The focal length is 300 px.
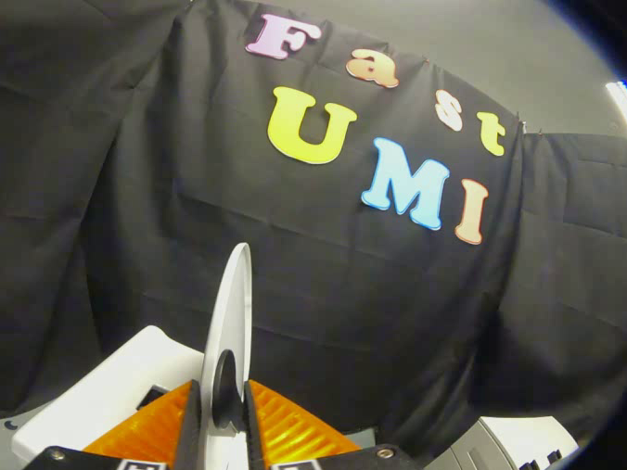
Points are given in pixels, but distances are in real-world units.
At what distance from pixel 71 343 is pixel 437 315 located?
1.40 metres

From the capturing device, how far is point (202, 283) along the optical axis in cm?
92.8

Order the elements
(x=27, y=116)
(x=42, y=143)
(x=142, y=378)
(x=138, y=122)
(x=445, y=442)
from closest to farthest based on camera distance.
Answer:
(x=142, y=378)
(x=27, y=116)
(x=42, y=143)
(x=138, y=122)
(x=445, y=442)

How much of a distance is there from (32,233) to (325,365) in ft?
3.59

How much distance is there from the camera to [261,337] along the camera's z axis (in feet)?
3.20

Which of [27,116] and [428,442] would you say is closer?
[27,116]

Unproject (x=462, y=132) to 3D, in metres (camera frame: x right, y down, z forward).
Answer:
(0.775, -0.579, 1.304)

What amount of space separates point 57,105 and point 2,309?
649 millimetres

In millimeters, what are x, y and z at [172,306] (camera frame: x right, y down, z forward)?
(-454, 270, 894)

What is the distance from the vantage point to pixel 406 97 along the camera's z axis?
121.9 centimetres

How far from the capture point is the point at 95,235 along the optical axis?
30.51 inches

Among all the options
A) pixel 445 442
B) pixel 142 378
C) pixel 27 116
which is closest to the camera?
pixel 142 378

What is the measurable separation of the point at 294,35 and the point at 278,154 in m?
0.72

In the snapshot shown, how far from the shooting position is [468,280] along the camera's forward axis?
125.7 centimetres

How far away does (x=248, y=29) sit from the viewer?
1028mm

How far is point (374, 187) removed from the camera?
1118mm

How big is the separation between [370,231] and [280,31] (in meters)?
1.07

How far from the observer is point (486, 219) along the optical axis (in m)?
1.30

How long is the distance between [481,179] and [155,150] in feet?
4.67

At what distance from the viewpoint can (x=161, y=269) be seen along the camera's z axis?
88.4cm

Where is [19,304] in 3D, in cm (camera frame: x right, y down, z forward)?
(-73.9, 19.7, 48.4)

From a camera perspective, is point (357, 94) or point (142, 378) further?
point (357, 94)

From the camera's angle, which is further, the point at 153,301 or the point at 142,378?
the point at 153,301
